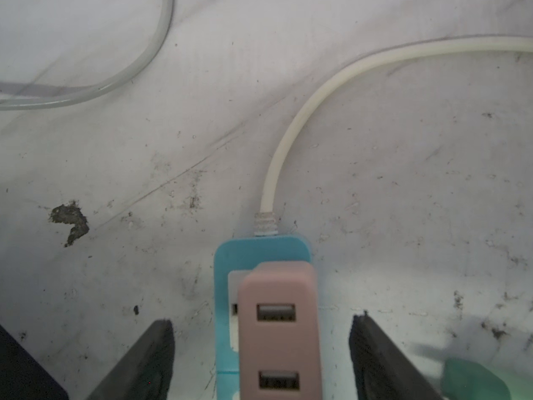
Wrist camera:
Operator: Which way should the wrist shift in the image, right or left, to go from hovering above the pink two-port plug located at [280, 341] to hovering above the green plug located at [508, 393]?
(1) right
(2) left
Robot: (1) right
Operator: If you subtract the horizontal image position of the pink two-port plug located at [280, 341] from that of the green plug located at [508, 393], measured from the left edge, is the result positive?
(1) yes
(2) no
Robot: (1) yes
